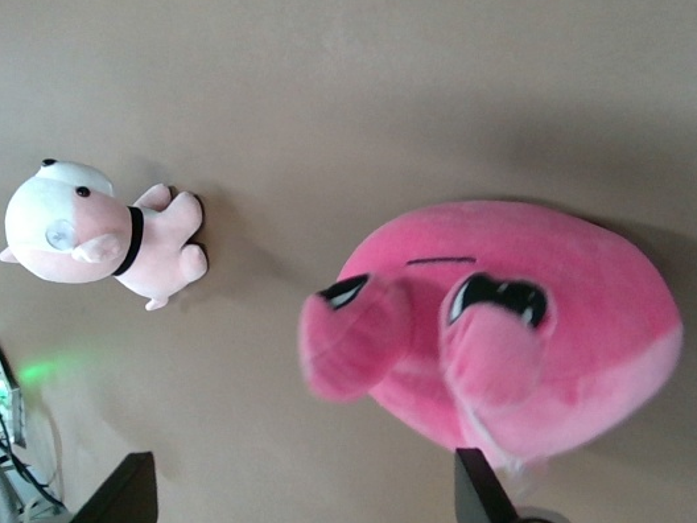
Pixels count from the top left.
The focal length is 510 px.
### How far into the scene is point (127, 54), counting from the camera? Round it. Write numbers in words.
fifty-seven centimetres

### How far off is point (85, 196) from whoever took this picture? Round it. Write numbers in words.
forty-five centimetres

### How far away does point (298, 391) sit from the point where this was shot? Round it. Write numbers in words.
fifty-one centimetres

